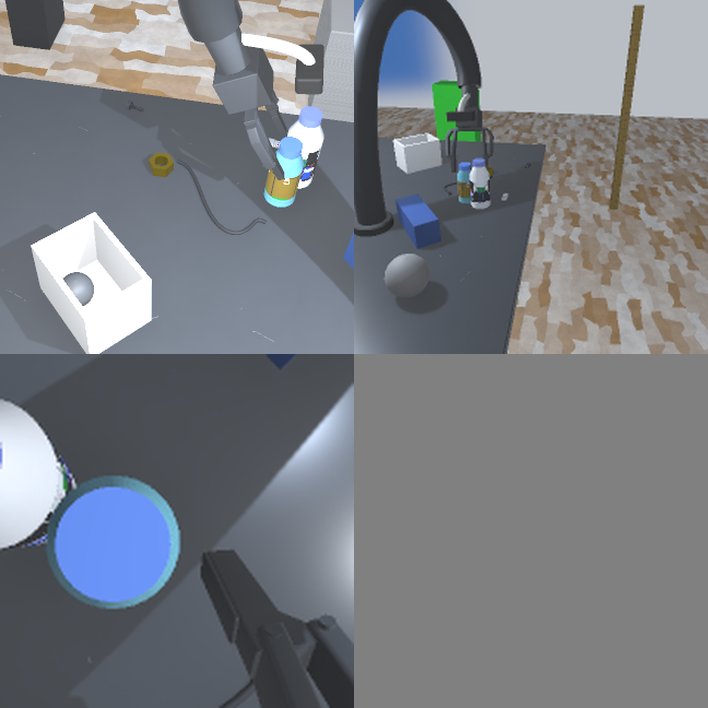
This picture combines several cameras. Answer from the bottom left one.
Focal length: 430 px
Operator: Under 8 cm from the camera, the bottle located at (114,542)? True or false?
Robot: false
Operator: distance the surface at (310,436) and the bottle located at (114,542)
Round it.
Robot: About 16 cm.
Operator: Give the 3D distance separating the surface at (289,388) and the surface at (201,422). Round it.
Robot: That's roughly 6 cm.
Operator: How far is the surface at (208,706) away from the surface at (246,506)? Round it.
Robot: My estimate is 11 cm.
